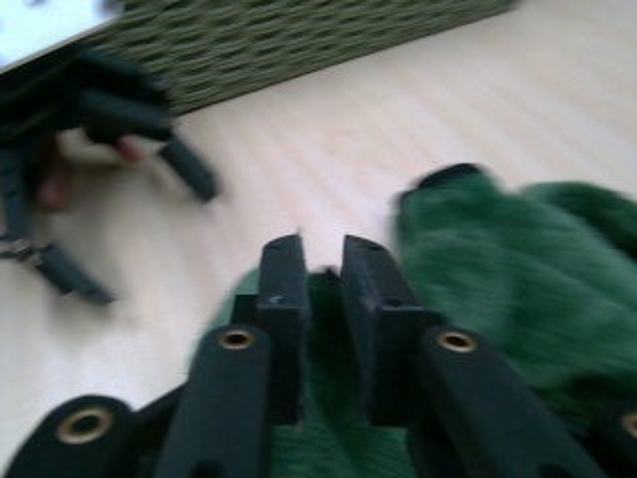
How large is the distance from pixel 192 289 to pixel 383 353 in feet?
0.53

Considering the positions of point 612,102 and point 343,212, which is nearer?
point 343,212

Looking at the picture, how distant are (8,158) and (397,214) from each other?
0.616 feet

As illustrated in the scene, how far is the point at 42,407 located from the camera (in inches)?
7.12

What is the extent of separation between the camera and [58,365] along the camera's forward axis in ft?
0.63

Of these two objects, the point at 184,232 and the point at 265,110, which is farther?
the point at 265,110

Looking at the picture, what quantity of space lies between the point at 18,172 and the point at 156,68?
0.13 metres

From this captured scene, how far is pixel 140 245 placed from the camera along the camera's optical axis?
237 millimetres

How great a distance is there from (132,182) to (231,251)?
9.2cm

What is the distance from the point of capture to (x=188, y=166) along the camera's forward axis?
9.31 inches

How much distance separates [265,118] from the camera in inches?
12.04

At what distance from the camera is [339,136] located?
0.29 metres

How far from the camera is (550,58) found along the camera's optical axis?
34.2 cm

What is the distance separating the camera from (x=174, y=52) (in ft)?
0.90

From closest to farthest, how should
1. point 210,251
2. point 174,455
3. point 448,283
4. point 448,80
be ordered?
1. point 174,455
2. point 448,283
3. point 210,251
4. point 448,80

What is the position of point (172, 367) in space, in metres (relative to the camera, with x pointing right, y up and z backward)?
(-0.067, -0.059, -0.193)

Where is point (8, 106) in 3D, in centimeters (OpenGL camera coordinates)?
(-14.0, 6.0, -18.2)

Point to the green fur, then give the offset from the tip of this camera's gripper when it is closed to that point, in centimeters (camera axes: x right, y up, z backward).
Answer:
(554,289), offset (7.6, -1.0, -3.1)
